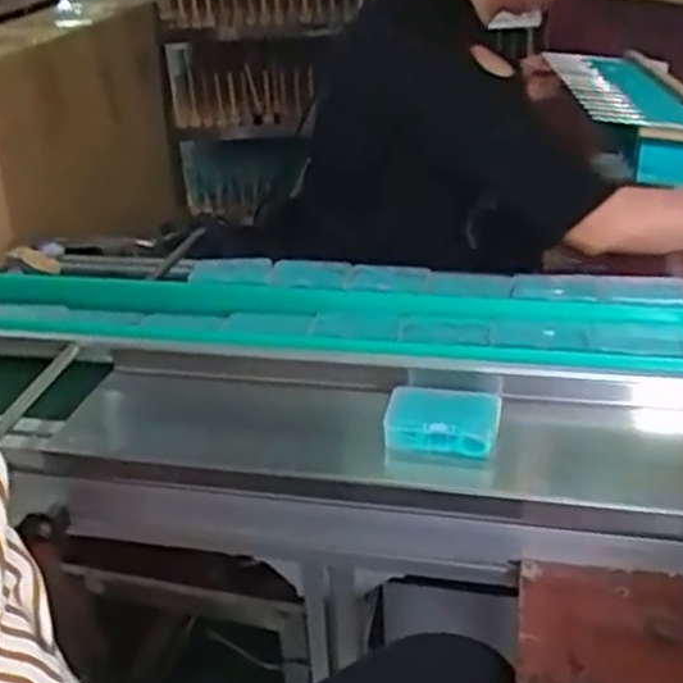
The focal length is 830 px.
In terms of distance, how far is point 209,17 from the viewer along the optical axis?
6.740 feet

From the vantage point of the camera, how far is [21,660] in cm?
26.7

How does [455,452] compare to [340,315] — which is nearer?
[455,452]

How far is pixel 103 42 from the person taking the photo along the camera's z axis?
1.416m

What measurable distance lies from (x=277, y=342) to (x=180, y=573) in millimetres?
529

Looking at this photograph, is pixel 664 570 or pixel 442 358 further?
pixel 442 358

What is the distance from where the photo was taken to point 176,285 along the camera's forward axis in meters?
0.845

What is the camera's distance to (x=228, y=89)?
2.030 m

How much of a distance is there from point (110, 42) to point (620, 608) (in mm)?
1293

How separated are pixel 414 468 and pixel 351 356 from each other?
0.141 metres

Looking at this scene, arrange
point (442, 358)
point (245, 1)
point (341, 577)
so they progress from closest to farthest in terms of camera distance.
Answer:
point (341, 577) → point (442, 358) → point (245, 1)

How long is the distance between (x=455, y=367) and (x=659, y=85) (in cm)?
90.3

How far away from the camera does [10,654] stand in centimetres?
26.5

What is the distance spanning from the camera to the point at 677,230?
3.369 feet

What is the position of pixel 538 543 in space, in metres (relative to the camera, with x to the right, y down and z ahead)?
(0.137, 0.140, 0.576)

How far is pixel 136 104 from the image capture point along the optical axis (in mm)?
1514

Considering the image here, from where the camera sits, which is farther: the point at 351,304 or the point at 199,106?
the point at 199,106

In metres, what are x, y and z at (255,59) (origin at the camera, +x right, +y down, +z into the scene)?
(-0.214, -0.703, 2.083)

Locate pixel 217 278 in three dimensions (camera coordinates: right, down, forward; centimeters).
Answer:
(-13.0, -6.6, 87.3)

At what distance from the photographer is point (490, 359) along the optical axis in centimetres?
68.6

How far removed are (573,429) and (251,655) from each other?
43.01 inches

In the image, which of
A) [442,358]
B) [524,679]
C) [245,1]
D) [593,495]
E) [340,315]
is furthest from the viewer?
[245,1]

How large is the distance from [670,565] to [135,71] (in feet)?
4.192
